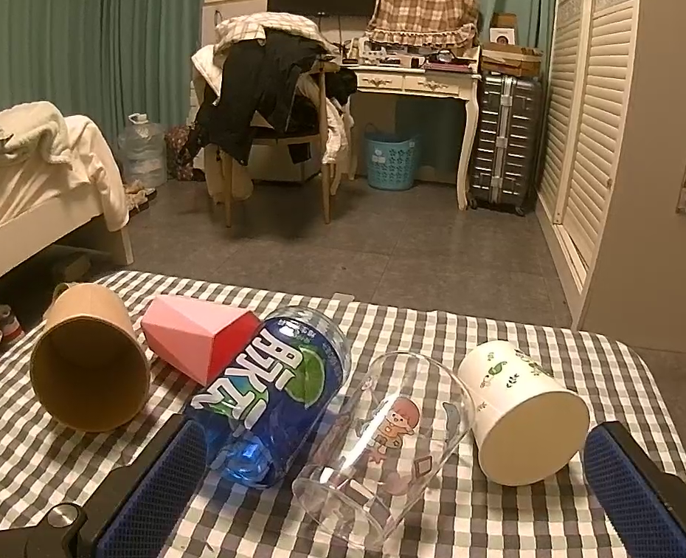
Operator: Depth-wise, point (220, 39) or point (48, 156): which comes first?
Robot: It's point (48, 156).
Operator: What distance is point (254, 410) from the camera at? Round it.
Robot: 22 cm or so.
Operator: I'd like the distance from the camera to point (82, 171). Round it.
Robot: Roughly 132 cm from the viewpoint.
Operator: between point (544, 303) and point (645, 502) which is further from camera
Robot: Point (544, 303), by depth.
Operator: what is distance of point (436, 158) to the camera
Round it.
Robot: About 252 cm.
